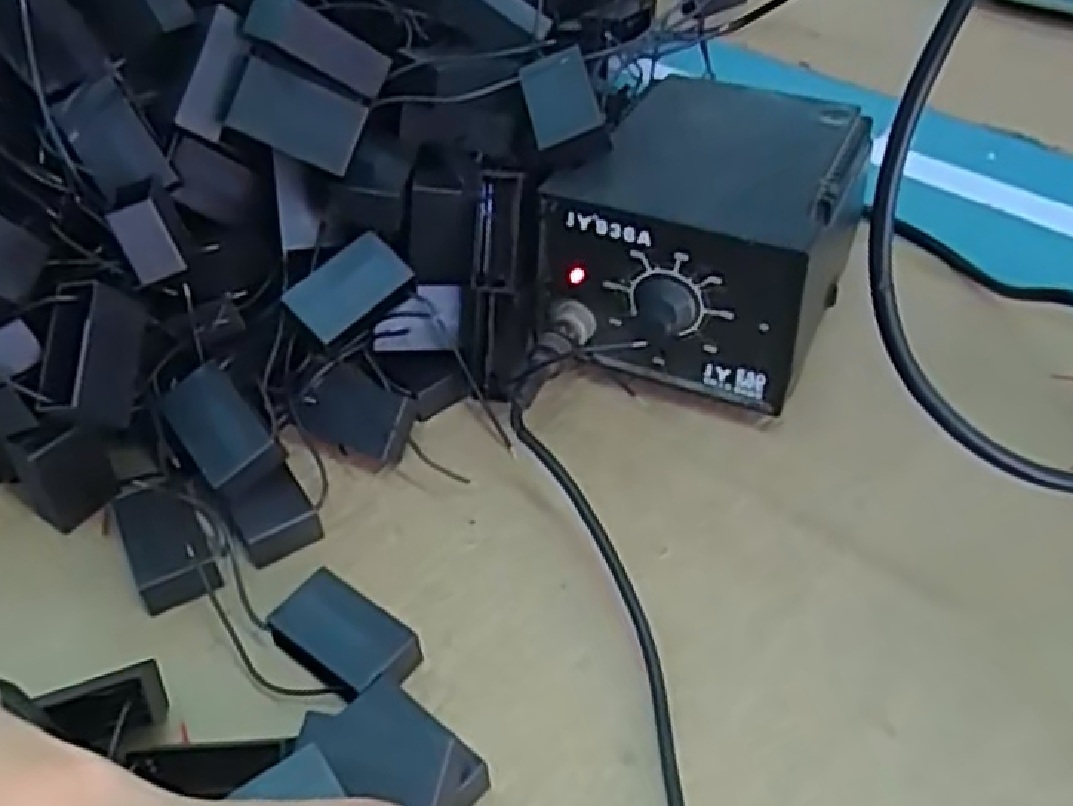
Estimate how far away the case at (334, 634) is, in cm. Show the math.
Edges: (287, 597), (404, 681)
Actual span ≈ 5.1 cm
Apparent span = √((404 − 287)² + (681 − 597)²) = 144 px
Focal length ≈ 1000 px
Depth = focal length × actual span / apparent span = 1000 × 5.1 / 144 = 35.4 cm
